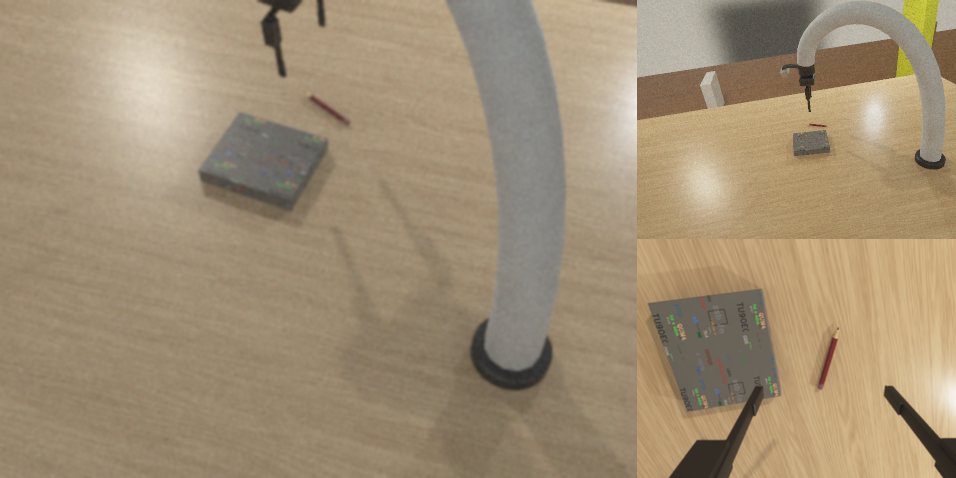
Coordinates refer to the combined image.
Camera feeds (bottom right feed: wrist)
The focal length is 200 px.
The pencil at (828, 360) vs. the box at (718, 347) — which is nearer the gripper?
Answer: pencil
